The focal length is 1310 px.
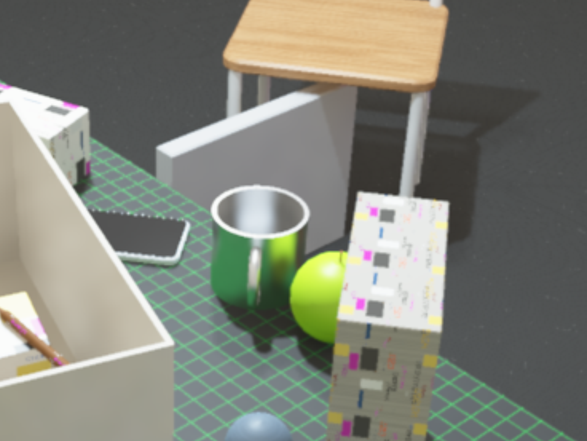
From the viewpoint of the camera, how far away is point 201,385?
43.12 inches

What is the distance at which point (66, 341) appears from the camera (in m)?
1.128

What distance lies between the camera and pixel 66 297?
1.097 m

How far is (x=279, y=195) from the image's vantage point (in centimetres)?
122.0

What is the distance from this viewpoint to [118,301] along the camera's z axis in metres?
0.952

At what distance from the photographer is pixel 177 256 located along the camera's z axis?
1244 millimetres

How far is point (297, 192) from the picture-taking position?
2.817 meters

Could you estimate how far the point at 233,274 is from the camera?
1177 mm
